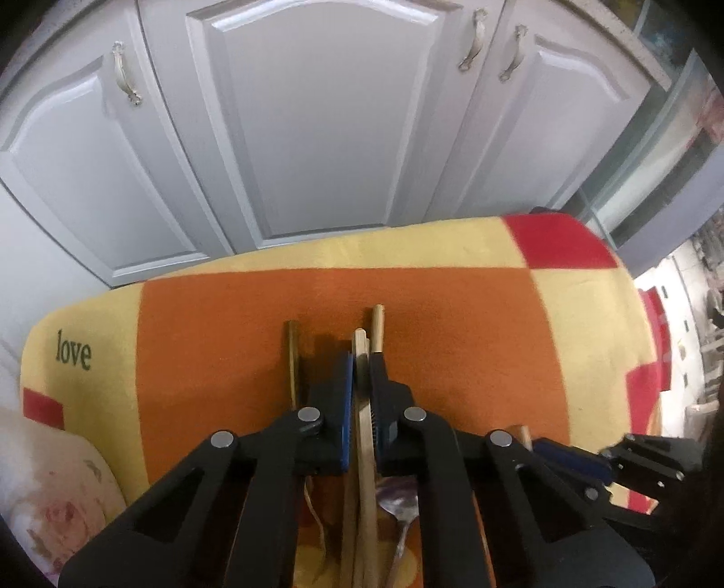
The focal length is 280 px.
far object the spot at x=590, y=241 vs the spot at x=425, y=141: The spot at x=425, y=141
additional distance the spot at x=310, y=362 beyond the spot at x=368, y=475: 3.2 cm
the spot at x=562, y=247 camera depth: 18.2 cm
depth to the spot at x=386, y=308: 15.1 cm
